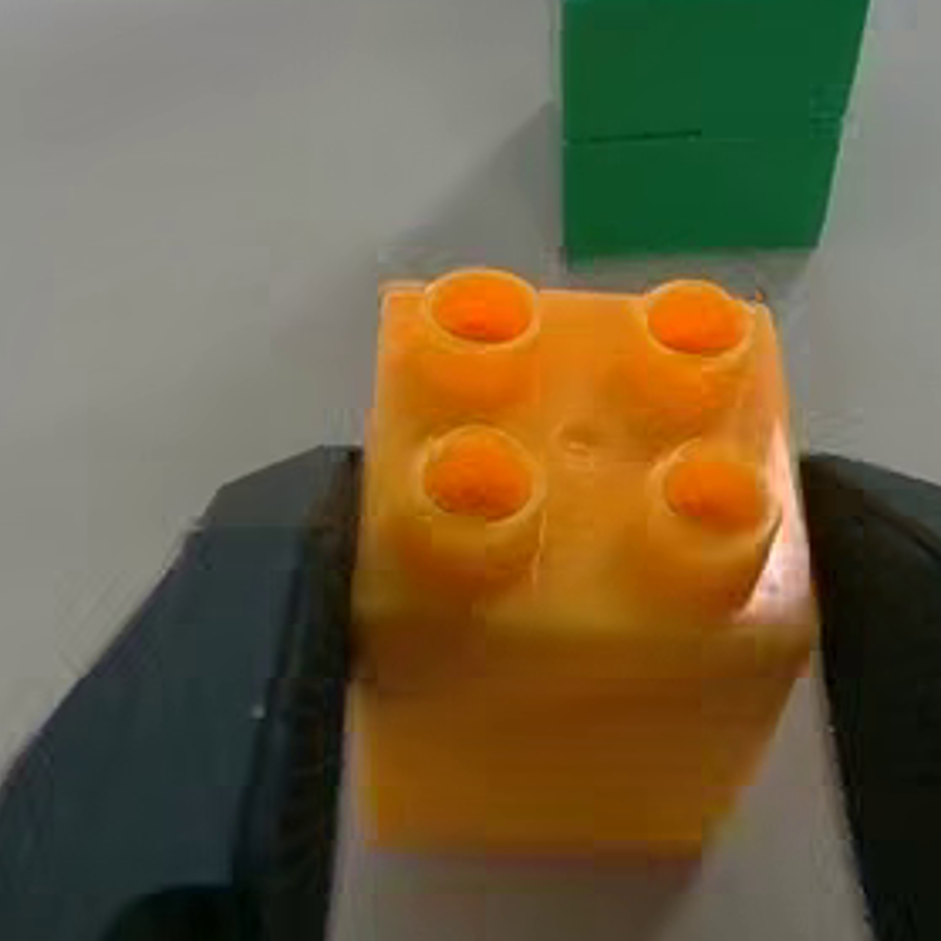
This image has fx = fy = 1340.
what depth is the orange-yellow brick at around 9.0 centimeters
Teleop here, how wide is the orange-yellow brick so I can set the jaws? around 3.1 centimeters
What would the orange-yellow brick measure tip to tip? around 4.5 centimeters
